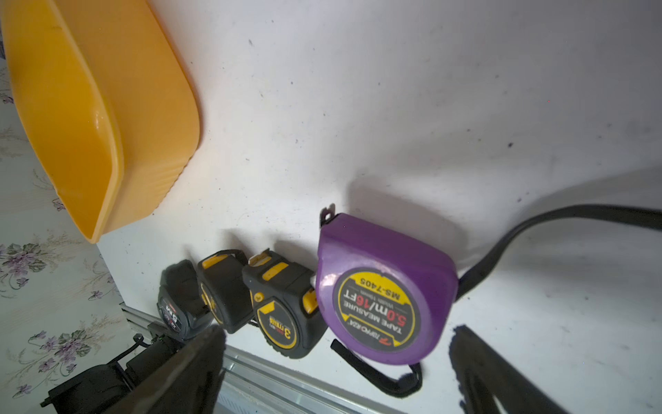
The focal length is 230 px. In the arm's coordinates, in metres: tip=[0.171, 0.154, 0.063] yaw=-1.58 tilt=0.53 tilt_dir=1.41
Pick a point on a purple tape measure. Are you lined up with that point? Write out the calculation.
Purple tape measure: pixel (383, 290)
Where the gripper would land: (358, 300)
Gap right in the picture: about 0.011 m
Gap up in the picture: about 0.010 m
Picture right, in the arm's axes = (cos(yaw), sin(yaw)) = (cos(-1.58), sin(-1.58)) = (-0.009, -1.000)
Picture up, in the arm's axes = (-sin(yaw), cos(yaw)) = (1.000, -0.009)
Move = gap right * picture right + gap up * picture up = 0.011 * (-0.009, -1.000) + 0.010 * (1.000, -0.009) = (0.010, -0.011) m
Target = tip + move = (0.171, 0.154) + (0.010, -0.011) = (0.181, 0.143) m
Length of the move = sqrt(0.010^2 + (-0.011)^2) = 0.015 m
Lined up (within 0.02 m)? 0.015 < 0.02, so yes
